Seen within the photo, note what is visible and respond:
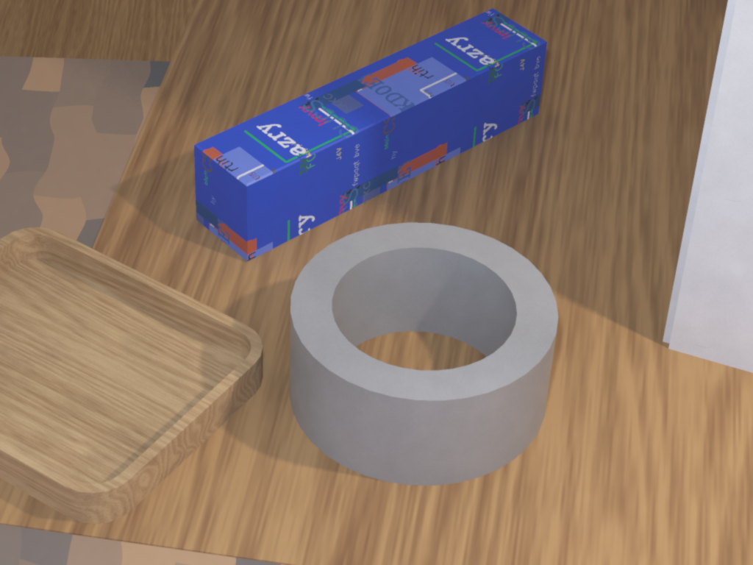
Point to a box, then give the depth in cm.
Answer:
[366,132], 85.5 cm

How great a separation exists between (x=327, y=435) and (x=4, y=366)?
145 mm

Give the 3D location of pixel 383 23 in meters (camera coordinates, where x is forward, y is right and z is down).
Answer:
(1.003, 0.004, -0.141)

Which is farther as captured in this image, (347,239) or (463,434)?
(347,239)

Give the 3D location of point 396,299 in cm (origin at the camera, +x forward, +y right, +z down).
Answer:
(80.1, 0.9, 0.7)

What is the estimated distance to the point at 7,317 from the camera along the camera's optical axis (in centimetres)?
80.7

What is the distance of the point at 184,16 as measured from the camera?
235.2 cm

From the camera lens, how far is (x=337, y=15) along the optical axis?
1.007 m

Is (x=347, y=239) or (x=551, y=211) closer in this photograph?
(x=347, y=239)

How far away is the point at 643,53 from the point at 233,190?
276 millimetres

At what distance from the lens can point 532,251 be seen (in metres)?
0.860

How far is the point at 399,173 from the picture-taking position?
0.889m

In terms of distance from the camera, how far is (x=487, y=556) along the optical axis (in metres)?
0.718

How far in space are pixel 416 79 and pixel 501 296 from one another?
15.3 centimetres

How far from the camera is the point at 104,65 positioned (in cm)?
96.4

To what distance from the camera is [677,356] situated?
0.810m

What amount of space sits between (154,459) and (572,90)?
34.5 cm
